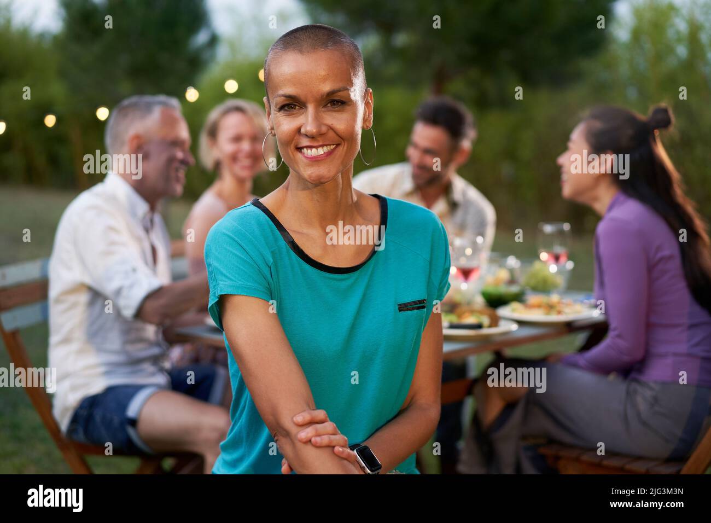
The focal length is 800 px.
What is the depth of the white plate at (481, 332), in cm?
312.5
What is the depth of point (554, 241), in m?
3.898
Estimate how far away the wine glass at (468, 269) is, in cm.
356.2
